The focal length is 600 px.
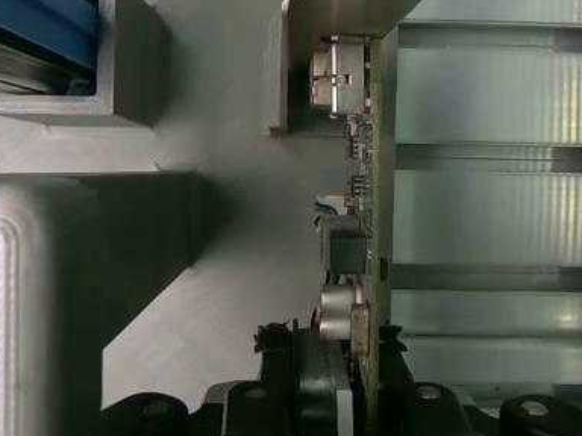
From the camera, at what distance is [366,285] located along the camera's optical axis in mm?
125

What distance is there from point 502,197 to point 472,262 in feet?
0.08

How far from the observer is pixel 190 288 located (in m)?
0.19

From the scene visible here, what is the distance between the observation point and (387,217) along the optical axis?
123 mm

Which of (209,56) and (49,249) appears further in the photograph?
(209,56)

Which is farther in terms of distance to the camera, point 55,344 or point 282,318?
point 282,318

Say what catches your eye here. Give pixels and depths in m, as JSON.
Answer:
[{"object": "gpu", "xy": [366, 188], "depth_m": 0.122}]

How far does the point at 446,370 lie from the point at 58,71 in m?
0.15

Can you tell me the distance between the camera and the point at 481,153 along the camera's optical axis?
0.631 ft

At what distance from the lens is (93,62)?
150 millimetres

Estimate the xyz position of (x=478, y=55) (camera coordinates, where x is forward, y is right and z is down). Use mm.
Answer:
(189, 61, -53)

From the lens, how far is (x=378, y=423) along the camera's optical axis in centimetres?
11.9

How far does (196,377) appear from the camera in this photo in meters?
0.20

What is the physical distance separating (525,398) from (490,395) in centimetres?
9.8

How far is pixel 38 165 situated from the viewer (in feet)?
0.62

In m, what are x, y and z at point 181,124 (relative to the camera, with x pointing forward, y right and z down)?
(0.189, -0.035, -0.030)

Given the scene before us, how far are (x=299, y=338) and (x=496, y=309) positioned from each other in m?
0.09
